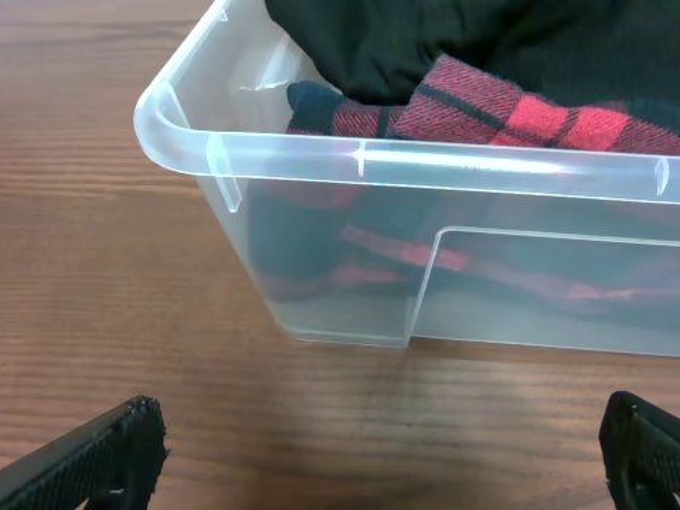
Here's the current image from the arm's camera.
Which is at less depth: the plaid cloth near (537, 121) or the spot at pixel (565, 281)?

the plaid cloth near (537, 121)

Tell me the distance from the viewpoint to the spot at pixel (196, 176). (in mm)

140 mm

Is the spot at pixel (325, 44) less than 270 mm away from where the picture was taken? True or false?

true

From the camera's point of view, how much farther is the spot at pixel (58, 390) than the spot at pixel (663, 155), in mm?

112 mm

